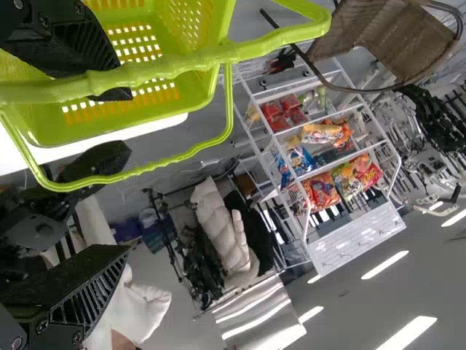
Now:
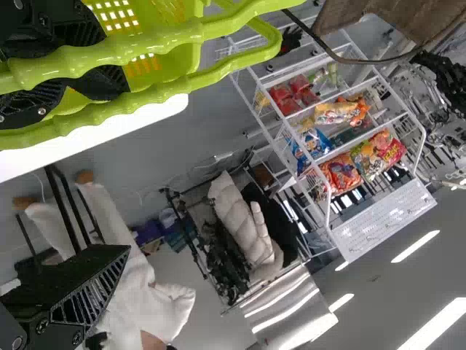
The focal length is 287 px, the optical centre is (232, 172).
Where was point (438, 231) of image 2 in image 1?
[407, 252]
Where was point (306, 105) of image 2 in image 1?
[294, 123]
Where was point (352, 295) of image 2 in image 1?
[322, 308]
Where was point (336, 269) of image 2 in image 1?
[308, 281]
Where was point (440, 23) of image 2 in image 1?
[420, 64]
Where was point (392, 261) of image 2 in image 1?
[362, 277]
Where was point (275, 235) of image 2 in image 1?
[253, 244]
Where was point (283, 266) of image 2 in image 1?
[258, 275]
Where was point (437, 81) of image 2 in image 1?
[416, 111]
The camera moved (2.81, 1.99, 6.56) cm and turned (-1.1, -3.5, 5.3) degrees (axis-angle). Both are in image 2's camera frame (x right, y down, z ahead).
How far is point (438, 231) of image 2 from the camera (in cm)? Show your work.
Same point in image 1: (407, 252)
Lens distortion: small
With the camera's turn undone = (407, 252) rotated by (1.1, 3.5, -5.3) degrees = (438, 231)
Parallax in x = 438 - 438 = 0 px, too small to triangulate
Estimated depth: about 573.1 cm
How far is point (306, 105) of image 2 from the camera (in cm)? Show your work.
Same point in image 1: (294, 123)
Lens distortion: small
With the camera's turn undone = (294, 123) rotated by (1.1, 3.5, -5.3) degrees = (308, 110)
Parallax in y = 110 - 105 = 5 px, too small to triangulate
Estimated depth: about 174.2 cm
